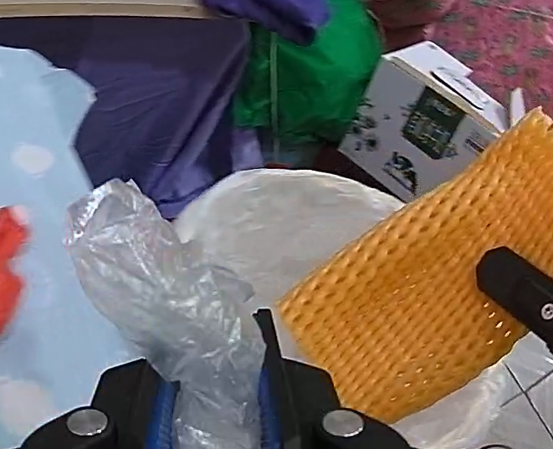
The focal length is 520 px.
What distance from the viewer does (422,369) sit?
7.23 inches

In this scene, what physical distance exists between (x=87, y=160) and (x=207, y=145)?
21.0 cm

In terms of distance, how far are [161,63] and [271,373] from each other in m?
0.724

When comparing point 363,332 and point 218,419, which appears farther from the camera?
point 363,332

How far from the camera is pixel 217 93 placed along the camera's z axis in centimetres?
82.2

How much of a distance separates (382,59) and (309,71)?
0.135 m

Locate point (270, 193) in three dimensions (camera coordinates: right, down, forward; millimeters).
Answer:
(-5, -25, 418)

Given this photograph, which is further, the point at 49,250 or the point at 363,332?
the point at 49,250

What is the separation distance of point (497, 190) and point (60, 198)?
0.303 metres

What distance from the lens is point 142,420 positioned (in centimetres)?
8.1

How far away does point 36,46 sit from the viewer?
56.8 cm

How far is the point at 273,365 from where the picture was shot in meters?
0.097

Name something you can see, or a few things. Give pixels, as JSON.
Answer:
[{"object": "green bag", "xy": [314, 48]}, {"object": "crumpled clear plastic bag", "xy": [154, 266]}]

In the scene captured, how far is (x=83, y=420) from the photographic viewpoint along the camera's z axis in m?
0.076

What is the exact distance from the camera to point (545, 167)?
6.99 inches

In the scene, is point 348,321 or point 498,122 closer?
point 348,321

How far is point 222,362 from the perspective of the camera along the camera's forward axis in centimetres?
9.9

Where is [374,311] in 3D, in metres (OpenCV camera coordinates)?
(0.038, 0.033, 0.193)
